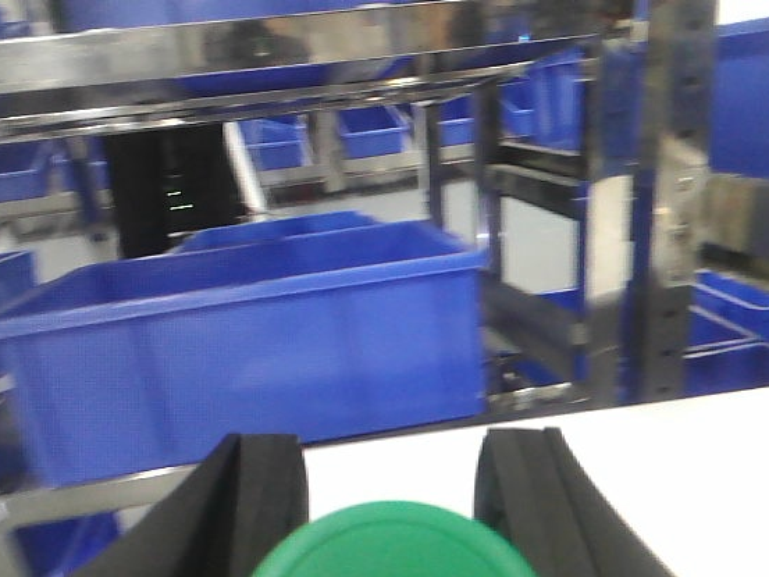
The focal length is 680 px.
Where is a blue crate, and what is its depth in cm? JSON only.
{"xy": [316, 337], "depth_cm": 64.2}
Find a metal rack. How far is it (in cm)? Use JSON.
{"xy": [103, 82], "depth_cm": 52.1}
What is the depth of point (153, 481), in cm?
65.7
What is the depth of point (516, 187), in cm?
111.9
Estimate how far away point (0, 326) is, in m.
0.595
